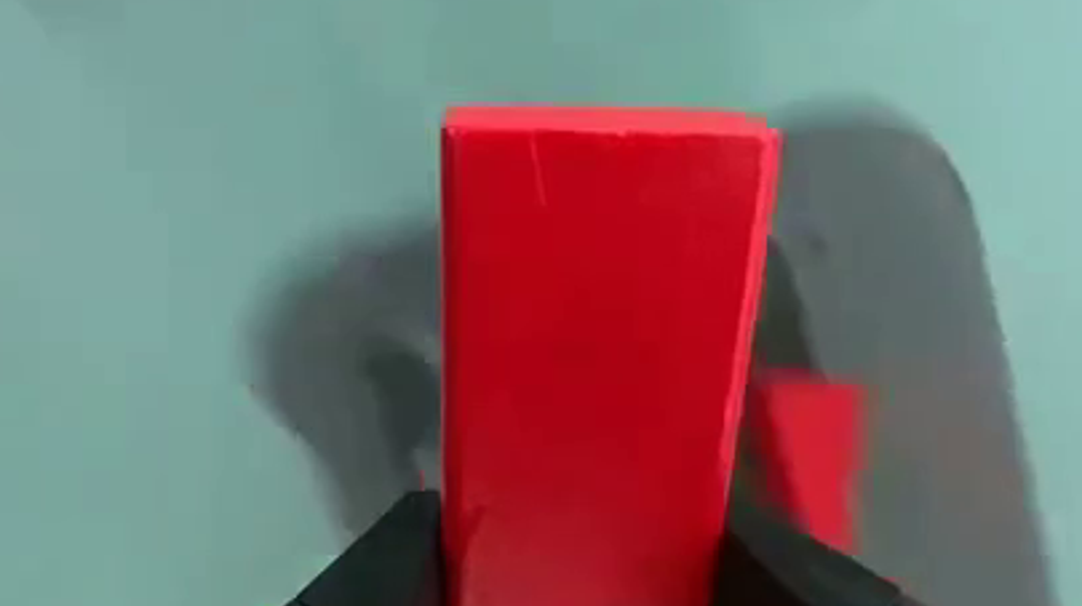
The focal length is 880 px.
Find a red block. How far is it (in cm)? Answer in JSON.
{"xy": [607, 204], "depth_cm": 7.6}
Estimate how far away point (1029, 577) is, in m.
0.247
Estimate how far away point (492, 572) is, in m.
0.091
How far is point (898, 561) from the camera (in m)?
0.247
